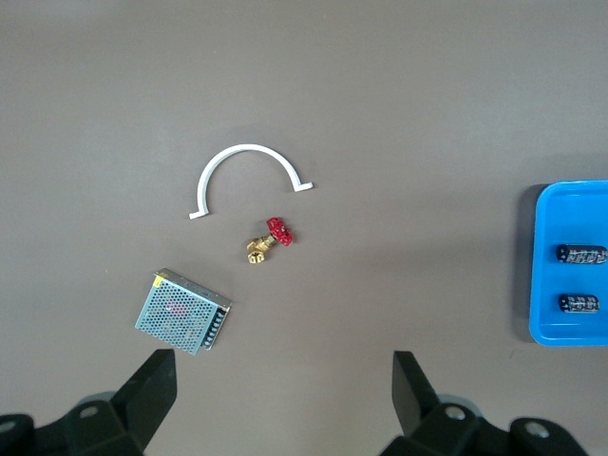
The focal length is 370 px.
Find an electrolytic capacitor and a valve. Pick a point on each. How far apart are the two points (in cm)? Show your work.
Electrolytic capacitor: pixel (568, 254), depth ≈ 56.1 cm
Valve: pixel (258, 246), depth ≈ 57.8 cm
Offset in the image plane ≈ 47.7 cm
Depth offset = 57.8 − 56.1 = 1.7 cm
Total distance = √(offset in the image plane² + depth offset²) = √(47.7² + 1.7²) = 47.7 cm
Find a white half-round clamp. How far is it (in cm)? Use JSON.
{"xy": [201, 192], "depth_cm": 58.4}
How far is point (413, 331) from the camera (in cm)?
62.2
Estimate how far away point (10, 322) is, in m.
0.642
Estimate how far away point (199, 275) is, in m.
0.619
